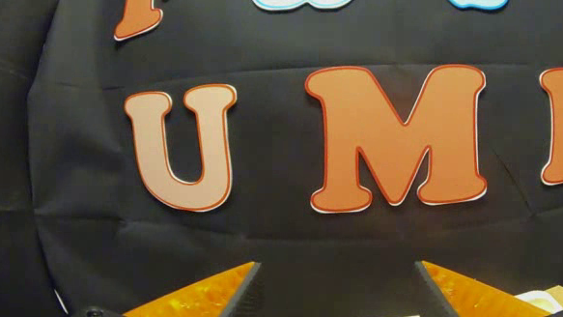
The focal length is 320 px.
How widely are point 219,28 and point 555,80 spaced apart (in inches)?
31.87

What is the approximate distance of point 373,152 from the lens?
1.908 ft

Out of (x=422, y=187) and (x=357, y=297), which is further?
(x=357, y=297)

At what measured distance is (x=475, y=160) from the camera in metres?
0.543

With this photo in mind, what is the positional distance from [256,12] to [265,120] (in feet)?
0.927

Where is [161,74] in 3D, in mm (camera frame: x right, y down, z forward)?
(-302, -220, 697)

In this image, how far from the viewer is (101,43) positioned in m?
0.748

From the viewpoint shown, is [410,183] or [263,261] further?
[263,261]

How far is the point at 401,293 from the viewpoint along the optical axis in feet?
2.054

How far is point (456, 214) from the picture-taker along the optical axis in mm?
574

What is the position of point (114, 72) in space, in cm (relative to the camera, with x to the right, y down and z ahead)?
(-47.5, -24.6, 74.0)

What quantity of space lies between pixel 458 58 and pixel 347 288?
629mm

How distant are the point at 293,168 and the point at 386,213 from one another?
0.719 feet

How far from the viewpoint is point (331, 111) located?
1.935 ft

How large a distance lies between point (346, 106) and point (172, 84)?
0.413 meters

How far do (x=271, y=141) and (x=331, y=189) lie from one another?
0.541 ft

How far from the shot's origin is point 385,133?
0.572 m

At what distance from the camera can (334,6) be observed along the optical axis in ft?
1.904

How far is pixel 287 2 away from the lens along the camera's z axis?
0.603 metres

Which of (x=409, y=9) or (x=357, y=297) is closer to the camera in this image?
(x=409, y=9)

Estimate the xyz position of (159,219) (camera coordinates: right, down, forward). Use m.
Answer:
(-0.318, 0.185, 0.747)
